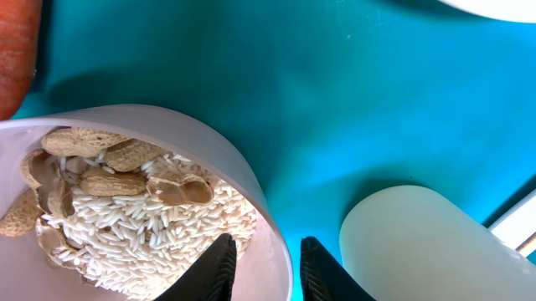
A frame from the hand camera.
Which side of the gripper, left or right, faces toward the orange carrot located at (18, 74) in the camera image?

left

Because of the small white bowl located at (21, 258), which side of the frame is the safe lane, left or right?

right

